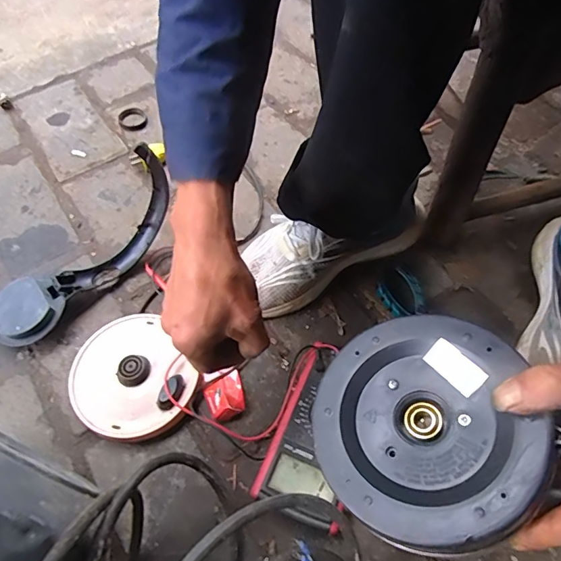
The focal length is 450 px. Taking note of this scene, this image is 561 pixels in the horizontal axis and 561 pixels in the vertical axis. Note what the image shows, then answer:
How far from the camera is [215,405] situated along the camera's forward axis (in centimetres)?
49.6

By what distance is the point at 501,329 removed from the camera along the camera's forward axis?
56.0cm

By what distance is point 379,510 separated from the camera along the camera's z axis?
0.902ft

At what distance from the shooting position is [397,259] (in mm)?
592

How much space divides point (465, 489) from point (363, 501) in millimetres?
61

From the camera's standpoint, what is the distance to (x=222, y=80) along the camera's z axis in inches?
13.01

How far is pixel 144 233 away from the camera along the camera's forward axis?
591 millimetres

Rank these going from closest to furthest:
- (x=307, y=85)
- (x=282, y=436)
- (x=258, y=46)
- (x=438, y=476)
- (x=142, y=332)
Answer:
(x=438, y=476), (x=258, y=46), (x=282, y=436), (x=142, y=332), (x=307, y=85)

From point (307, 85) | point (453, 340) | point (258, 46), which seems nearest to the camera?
point (453, 340)

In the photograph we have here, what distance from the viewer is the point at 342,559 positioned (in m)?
0.426

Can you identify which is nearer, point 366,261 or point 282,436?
point 282,436

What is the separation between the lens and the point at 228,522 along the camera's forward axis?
31.4cm

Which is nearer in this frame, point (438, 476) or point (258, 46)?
point (438, 476)

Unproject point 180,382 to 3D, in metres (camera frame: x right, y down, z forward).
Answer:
(-0.111, 0.114, 0.502)

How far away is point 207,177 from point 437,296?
371 mm

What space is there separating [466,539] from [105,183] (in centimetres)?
64.4

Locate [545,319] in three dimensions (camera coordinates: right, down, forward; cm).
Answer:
(30.5, 4.5, 51.7)

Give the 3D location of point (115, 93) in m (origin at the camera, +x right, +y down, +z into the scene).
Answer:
(-0.293, -0.333, 0.810)

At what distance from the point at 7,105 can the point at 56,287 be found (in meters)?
0.442

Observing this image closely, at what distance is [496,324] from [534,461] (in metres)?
0.332

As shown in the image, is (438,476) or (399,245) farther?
(399,245)

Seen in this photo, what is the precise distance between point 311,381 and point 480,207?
337mm

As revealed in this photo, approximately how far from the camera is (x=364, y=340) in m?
0.343
